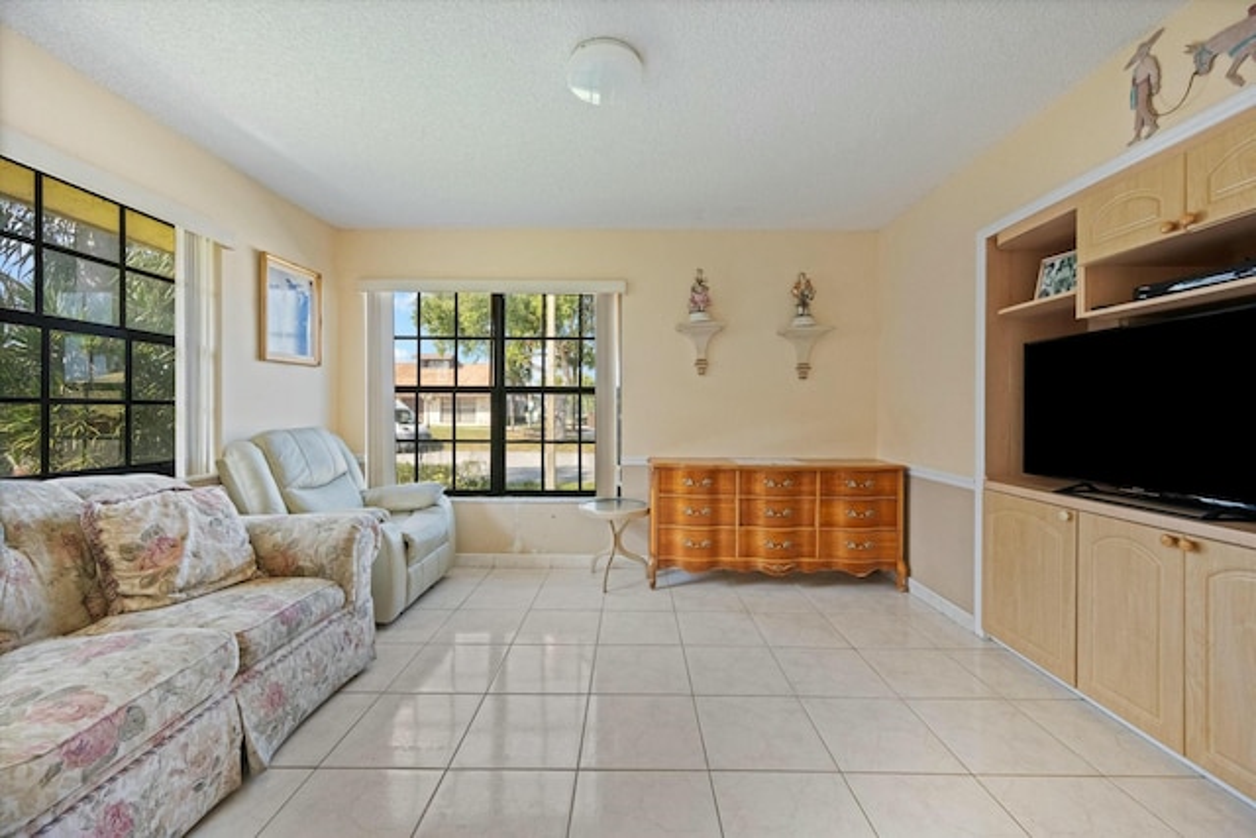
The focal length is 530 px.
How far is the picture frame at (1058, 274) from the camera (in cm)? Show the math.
Edges: (1074, 250), (1035, 299)
Real size ≈ 26.7 cm
Apparent size = √((1074 - 1035)² + (299 - 250)²) = 63 px
Depth = focal length · real size / apparent size = 530 · 26.7 / 63 = 224.6 cm
